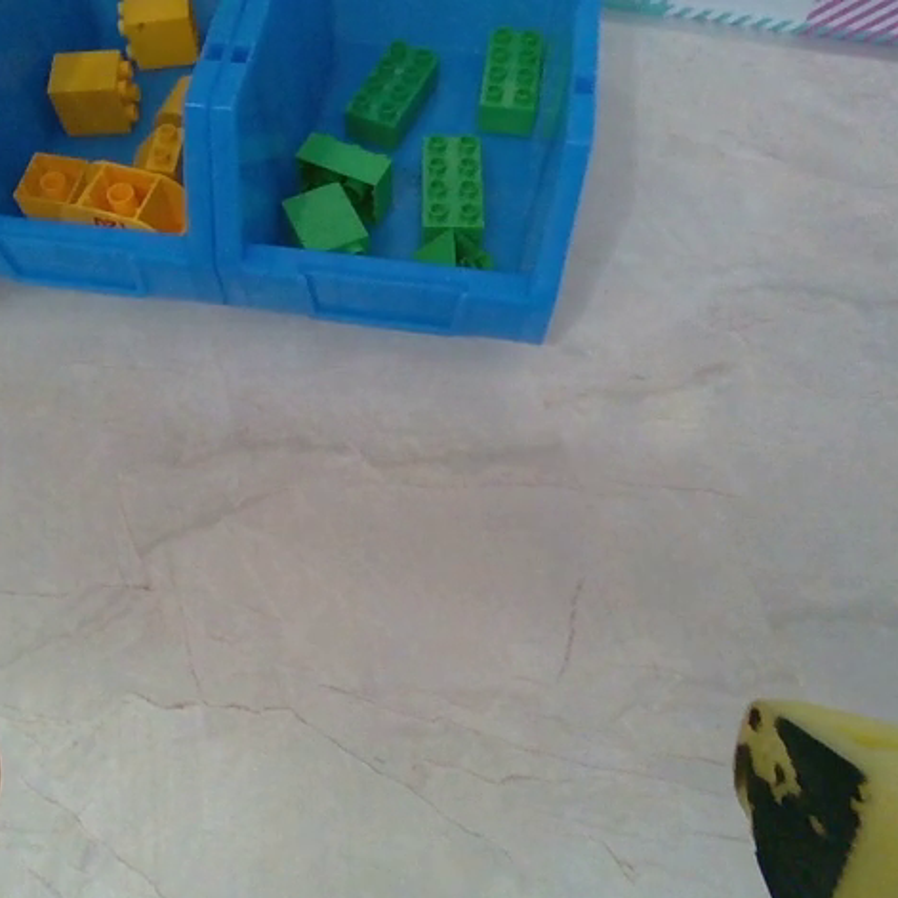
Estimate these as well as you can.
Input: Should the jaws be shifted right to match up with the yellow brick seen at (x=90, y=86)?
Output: Nope
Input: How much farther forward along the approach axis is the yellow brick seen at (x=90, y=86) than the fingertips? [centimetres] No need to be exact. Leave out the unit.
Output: 40
